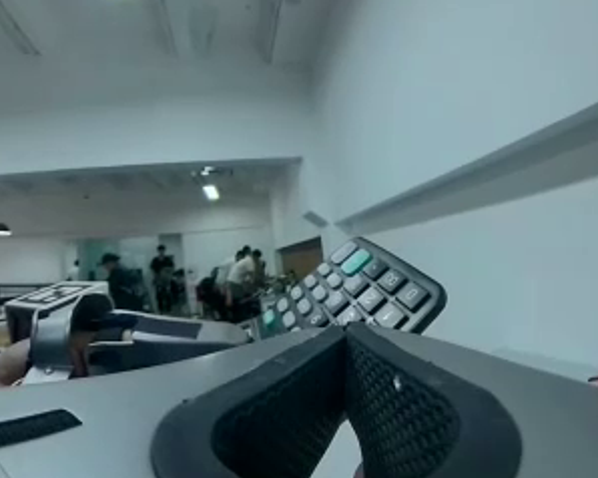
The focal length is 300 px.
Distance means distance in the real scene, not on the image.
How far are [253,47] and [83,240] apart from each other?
3.838 m

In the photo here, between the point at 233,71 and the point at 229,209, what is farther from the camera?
the point at 229,209

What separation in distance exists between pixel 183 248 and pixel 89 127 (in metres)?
2.705

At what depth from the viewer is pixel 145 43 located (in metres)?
2.156

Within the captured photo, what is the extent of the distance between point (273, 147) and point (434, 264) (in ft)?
5.077

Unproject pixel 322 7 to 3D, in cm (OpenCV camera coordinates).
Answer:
(13.4, -167.1, 179.8)

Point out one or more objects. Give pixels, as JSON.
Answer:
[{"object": "calculator", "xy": [350, 284]}]

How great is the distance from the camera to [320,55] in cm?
211.4

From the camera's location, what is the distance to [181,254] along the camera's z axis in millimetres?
4533

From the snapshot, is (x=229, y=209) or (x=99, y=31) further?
(x=229, y=209)

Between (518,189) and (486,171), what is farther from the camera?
(486,171)

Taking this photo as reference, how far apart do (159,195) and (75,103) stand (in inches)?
102.14

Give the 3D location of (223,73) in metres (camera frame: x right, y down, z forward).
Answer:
(-0.669, -1.369, 2.301)

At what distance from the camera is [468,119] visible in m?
0.792

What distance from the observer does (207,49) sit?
7.520ft

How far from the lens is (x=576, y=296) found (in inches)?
25.98

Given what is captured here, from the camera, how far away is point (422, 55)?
3.122 ft

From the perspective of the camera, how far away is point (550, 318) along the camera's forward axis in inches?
29.75
